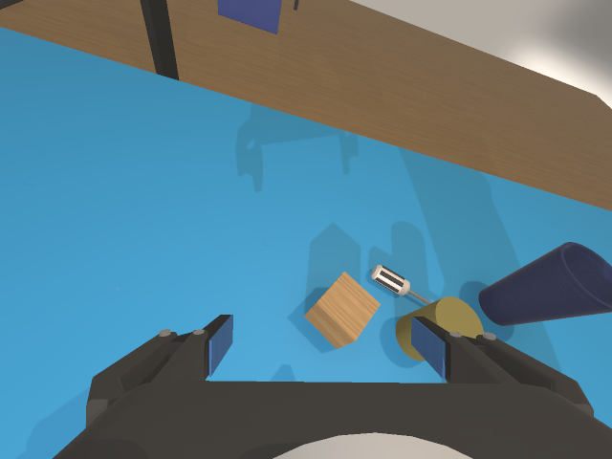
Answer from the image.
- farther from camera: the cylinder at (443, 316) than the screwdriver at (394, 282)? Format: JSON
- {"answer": false}
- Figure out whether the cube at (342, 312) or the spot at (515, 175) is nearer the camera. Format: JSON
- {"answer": "cube at (342, 312)"}
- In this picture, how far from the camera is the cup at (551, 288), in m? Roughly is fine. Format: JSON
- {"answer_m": 0.25}
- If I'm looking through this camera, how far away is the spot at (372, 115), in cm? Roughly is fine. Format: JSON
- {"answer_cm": 191}
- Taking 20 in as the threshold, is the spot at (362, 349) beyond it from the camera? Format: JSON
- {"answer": false}
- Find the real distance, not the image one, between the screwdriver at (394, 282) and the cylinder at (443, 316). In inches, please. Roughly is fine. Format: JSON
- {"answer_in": 3}
